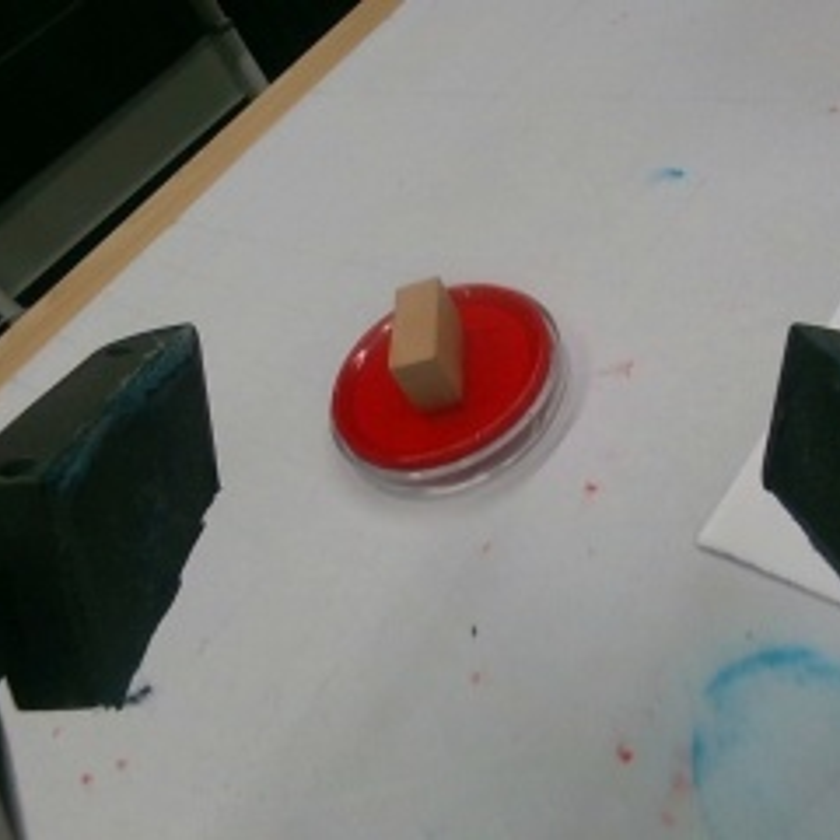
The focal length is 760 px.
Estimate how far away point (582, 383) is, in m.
0.24
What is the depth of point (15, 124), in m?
1.43
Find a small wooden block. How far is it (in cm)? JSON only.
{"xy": [428, 323], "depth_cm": 22.5}
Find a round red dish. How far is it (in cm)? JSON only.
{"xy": [397, 439], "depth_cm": 23.6}
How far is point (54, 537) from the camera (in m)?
0.07
